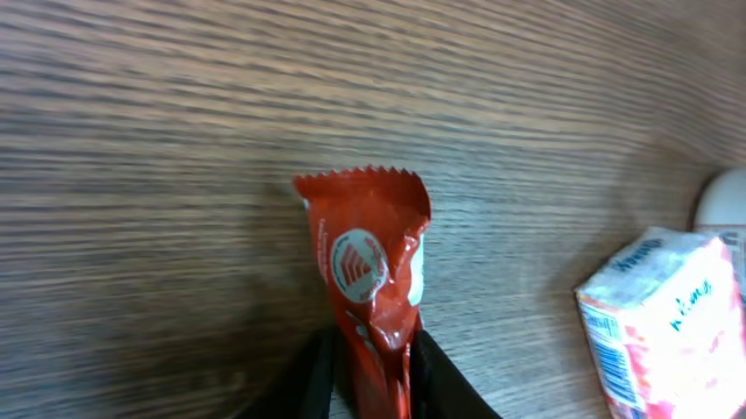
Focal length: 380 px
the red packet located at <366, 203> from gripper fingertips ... 4.0cm.
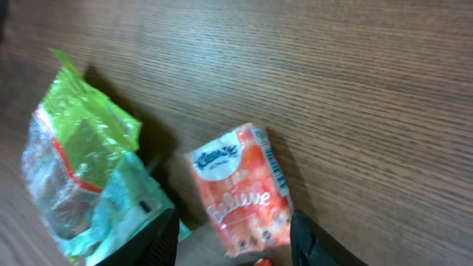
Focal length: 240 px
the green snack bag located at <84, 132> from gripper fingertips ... 17.7cm.
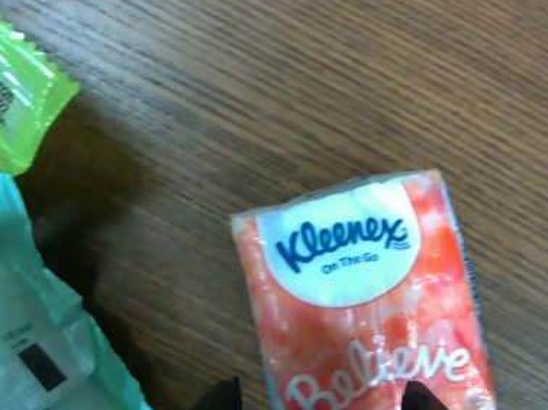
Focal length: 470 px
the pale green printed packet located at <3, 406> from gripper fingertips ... 6.4cm.
